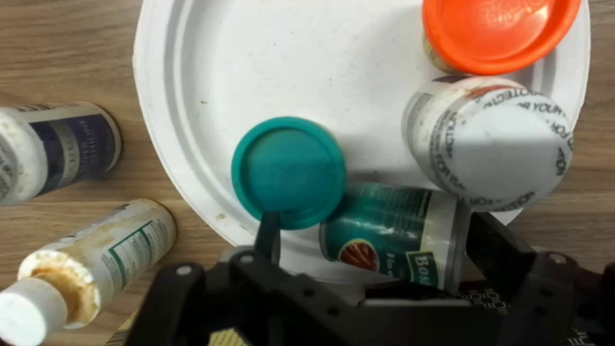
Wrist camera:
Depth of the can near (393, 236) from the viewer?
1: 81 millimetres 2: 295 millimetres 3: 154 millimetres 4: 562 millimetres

3

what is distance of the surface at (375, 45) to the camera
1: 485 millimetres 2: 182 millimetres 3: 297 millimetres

2

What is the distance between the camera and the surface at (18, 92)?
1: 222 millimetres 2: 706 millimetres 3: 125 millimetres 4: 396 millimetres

1

